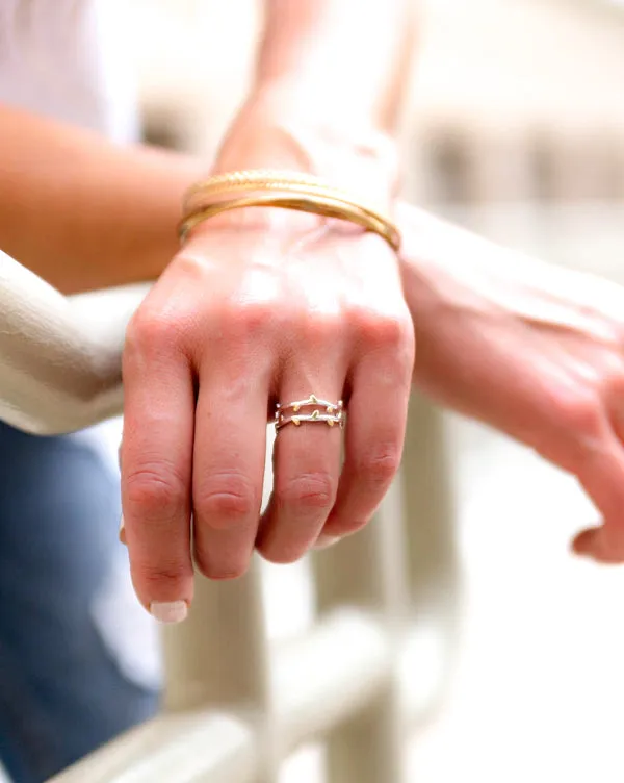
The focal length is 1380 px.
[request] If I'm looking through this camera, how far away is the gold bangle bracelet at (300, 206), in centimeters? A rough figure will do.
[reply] ~42 centimeters.
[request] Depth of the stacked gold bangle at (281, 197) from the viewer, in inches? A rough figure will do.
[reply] ~17 inches.
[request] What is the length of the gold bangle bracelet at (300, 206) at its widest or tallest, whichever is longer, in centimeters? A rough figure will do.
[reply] ~6 centimeters.
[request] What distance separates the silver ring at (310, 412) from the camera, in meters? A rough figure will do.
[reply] ~0.37 meters.
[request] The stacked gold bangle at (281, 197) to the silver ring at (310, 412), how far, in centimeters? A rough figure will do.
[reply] ~8 centimeters.
